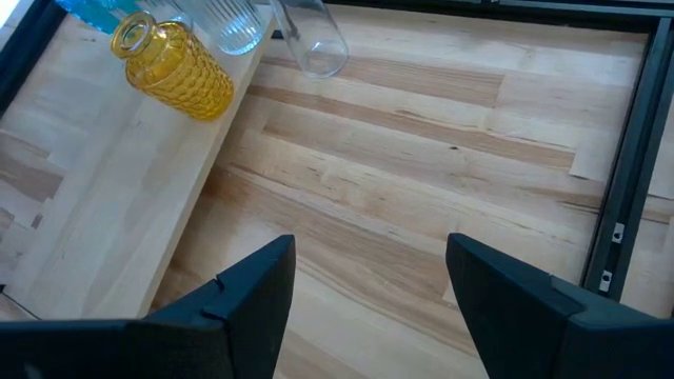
Prompt: What horizontal-and-vertical displacement aligns the gripper with the yellow vase at pixel (174, 72)?
Response: 0.158 m left, then 0.048 m up.

Prompt: How far away does the yellow vase at pixel (174, 72) sit from the point where this was shot?
Response: 0.294 m.

